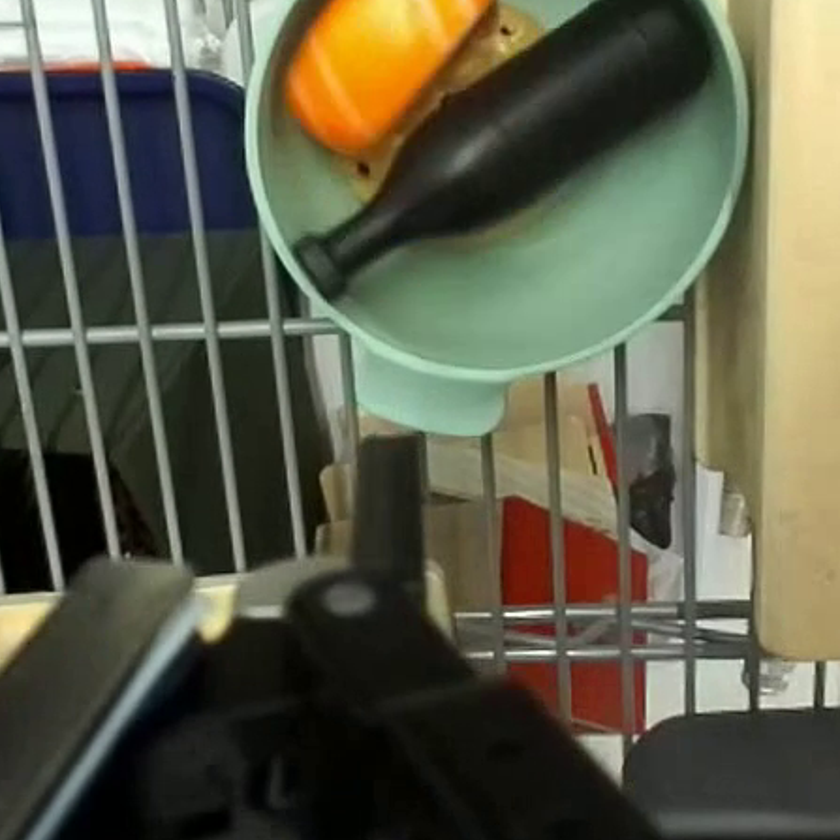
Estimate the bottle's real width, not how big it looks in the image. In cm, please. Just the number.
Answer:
3.2
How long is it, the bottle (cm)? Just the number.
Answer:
11.1
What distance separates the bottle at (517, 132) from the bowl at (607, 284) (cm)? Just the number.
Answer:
5.2
